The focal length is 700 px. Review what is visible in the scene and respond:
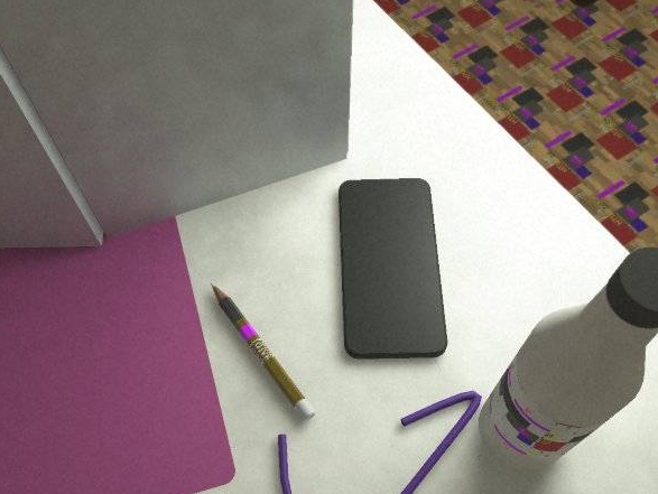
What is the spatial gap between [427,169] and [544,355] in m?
0.273

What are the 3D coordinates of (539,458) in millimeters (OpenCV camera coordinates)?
(133, 134, 446)

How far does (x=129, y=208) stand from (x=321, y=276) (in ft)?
0.530

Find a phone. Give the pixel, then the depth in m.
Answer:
(390, 270), 0.547 m

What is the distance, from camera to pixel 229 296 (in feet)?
1.791

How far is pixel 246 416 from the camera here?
49.8 centimetres

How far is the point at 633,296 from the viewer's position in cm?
29.0

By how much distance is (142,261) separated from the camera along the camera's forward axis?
22.06 inches

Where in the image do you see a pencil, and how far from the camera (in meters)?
[265,355], 0.511 meters

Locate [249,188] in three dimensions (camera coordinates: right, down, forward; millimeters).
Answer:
(-67, -49, 591)

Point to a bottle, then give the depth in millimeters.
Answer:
(583, 362), 341 millimeters

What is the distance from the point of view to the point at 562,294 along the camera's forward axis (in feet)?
1.792

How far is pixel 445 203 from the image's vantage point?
1.928ft

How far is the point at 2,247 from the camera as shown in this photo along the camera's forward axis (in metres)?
0.563

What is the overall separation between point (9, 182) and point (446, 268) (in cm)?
33.2

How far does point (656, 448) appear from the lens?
0.488 metres
